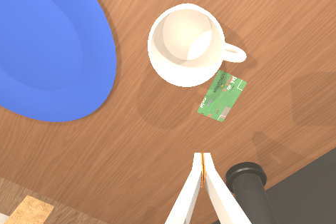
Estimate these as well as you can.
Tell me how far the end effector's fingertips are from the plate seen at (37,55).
327 millimetres

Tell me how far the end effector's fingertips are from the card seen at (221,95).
229 millimetres

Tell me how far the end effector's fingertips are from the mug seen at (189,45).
219 millimetres

